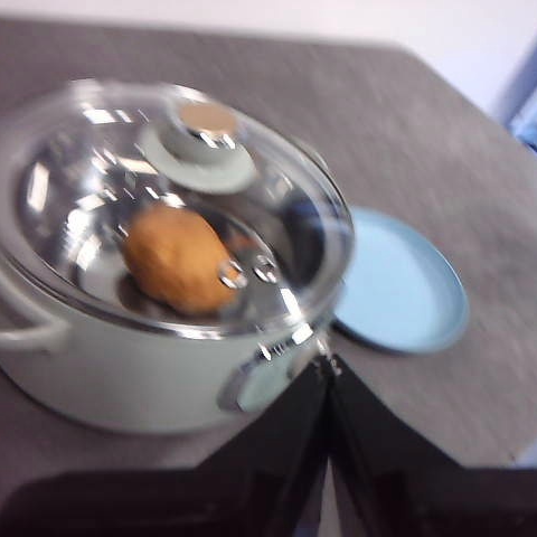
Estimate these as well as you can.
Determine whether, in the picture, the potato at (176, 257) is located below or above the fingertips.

above

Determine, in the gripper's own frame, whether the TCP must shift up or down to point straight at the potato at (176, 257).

down

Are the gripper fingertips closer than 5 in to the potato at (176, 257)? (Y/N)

N

